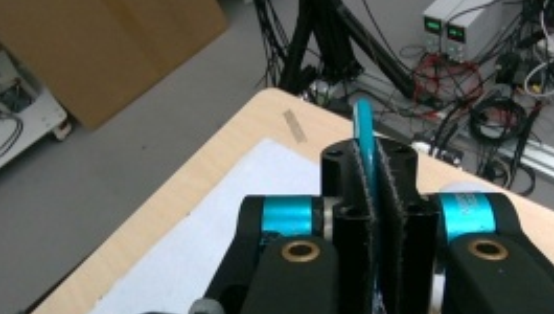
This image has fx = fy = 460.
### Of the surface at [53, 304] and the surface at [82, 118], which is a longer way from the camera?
The surface at [82, 118].

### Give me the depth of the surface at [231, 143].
0.62 m.

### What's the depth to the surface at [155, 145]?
1.71 m.

